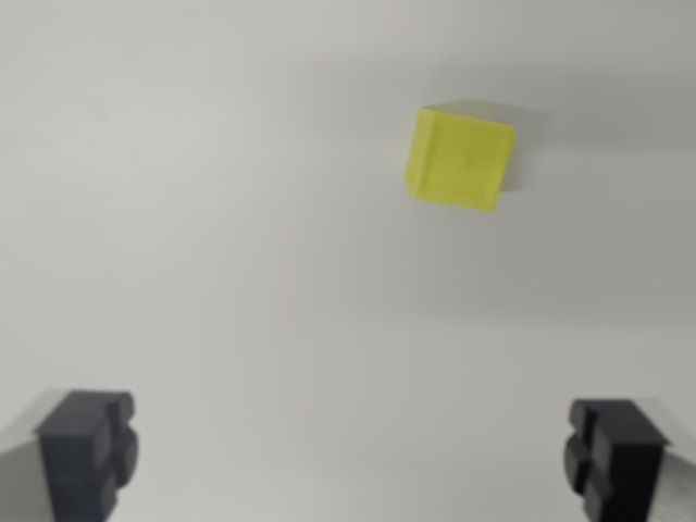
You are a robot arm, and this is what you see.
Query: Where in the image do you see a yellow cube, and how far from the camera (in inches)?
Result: <460, 160>, 13.7 inches
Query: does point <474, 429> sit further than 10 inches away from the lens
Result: Yes.
